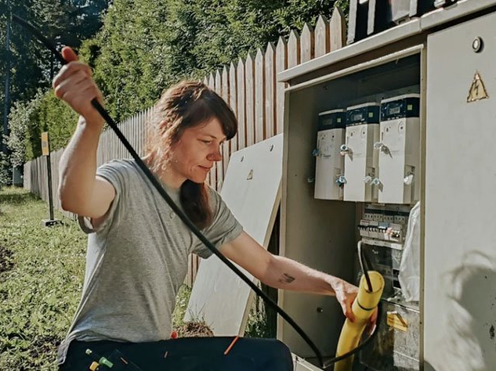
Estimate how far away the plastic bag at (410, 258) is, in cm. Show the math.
Endpoints: (413, 205), (413, 301)
Real size ~ 38.7 cm
Size in the image = 301 - 205 = 96 px
Focal length ~ 640 px
Depth = focal length * real size / size in the image = 640 * 38.7 / 96 = 258.0 cm
